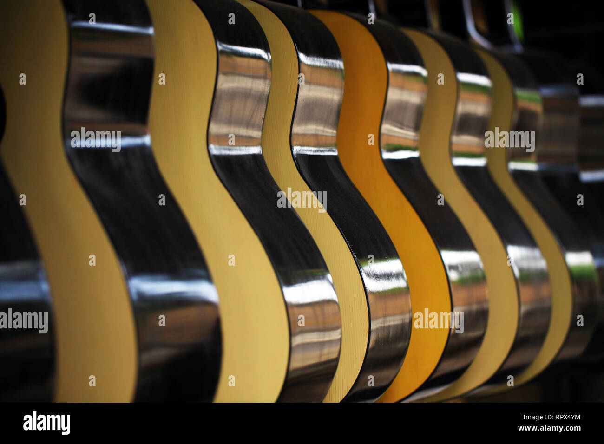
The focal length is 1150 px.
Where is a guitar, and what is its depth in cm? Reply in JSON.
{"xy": [401, 212], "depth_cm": 144.1}
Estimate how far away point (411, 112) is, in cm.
147.1
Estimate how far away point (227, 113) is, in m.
1.243
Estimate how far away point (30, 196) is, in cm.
110.2
